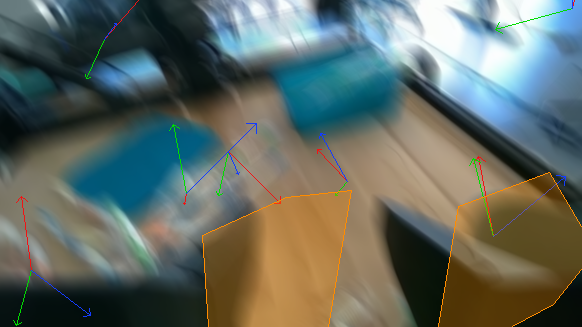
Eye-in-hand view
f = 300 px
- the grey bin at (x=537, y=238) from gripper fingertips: 22.9 cm.
